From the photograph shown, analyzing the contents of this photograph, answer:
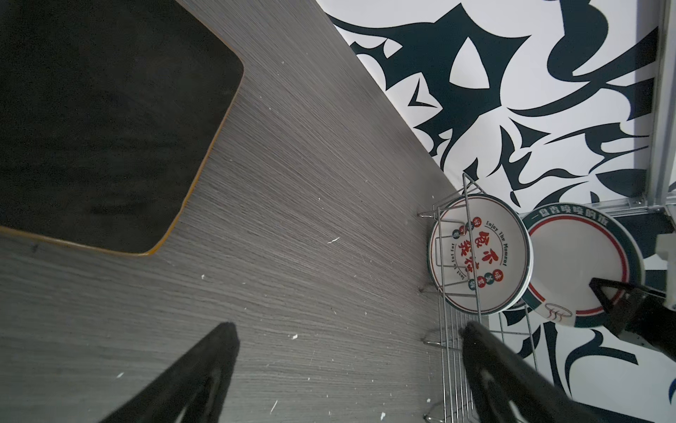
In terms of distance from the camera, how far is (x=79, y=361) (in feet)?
0.490

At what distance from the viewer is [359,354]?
0.321 m

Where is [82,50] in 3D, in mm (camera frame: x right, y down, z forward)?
(-187, -100, 166)

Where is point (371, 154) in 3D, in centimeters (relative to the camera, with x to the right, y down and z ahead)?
(4.5, -8.0, 42.8)

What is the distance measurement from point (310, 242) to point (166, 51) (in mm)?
220

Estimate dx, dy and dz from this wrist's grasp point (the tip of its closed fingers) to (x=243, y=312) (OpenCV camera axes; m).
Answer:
(-0.097, 0.047, 0.130)

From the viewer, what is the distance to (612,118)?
49.7 centimetres

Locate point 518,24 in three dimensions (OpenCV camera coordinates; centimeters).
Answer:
(29.0, -28.1, 39.9)

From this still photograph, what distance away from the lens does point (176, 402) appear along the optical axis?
70 millimetres

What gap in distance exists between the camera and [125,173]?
0.558 feet

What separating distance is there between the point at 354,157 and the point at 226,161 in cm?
20.5

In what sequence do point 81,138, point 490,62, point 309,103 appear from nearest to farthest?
point 81,138 < point 309,103 < point 490,62

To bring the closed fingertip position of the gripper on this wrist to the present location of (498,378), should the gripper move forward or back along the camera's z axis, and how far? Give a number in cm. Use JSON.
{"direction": "back", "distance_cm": 2.7}

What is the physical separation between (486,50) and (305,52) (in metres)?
0.339

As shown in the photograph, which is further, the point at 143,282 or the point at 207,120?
the point at 207,120

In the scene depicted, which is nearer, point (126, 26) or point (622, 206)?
point (126, 26)

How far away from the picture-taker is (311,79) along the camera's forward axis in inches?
13.75

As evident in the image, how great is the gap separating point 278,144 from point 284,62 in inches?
4.48

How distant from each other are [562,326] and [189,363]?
91.9 centimetres

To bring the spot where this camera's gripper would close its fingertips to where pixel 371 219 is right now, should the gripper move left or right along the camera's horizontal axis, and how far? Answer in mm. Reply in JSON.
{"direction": "right", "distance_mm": 43}

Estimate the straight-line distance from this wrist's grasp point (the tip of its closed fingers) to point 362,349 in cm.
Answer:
27.2

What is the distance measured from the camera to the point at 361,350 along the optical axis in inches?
12.84

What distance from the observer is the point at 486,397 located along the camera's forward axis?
0.240ft

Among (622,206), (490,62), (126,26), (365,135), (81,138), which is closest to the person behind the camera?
(81,138)

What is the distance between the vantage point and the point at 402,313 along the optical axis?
409mm

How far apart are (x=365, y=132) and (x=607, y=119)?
0.527 meters
